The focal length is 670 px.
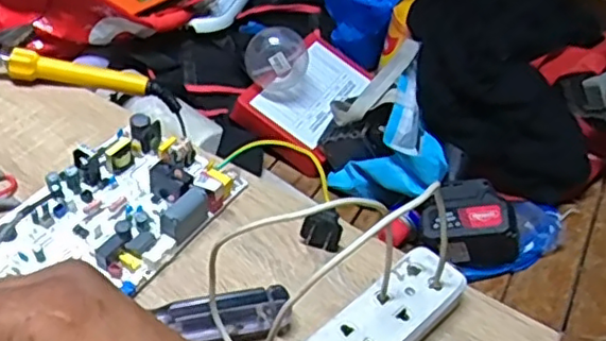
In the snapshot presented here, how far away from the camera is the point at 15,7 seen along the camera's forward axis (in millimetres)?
979

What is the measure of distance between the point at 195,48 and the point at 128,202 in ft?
2.146

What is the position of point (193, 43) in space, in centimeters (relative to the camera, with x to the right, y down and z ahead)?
(-18.2, -21.1, 109.1)

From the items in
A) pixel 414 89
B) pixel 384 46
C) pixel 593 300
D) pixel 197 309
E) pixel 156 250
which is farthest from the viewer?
pixel 384 46

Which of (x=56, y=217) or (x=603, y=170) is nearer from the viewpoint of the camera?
(x=56, y=217)

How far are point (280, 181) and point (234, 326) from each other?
0.599m

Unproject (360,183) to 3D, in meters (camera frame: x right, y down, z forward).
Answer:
(0.079, 0.018, 0.932)

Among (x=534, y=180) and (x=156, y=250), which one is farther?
(x=534, y=180)

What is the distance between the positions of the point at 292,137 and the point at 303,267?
1.724 ft

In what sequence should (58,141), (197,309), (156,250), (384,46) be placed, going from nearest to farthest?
(197,309), (156,250), (58,141), (384,46)

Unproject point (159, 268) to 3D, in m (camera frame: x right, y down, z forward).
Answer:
(-0.096, 0.065, 0.442)

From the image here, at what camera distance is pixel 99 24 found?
0.999 meters

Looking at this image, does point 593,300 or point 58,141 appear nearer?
point 58,141

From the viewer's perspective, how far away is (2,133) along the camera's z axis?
20.66 inches

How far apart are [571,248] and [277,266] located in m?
0.548

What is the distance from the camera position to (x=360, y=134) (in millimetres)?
920

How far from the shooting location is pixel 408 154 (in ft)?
2.862

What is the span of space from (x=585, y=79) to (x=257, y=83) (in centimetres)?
45.4

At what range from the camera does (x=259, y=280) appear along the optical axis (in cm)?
44.7

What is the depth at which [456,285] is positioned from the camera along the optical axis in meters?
0.436

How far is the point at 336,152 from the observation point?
955mm

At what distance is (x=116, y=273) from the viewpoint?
431mm

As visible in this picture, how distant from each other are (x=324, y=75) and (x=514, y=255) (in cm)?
40.6
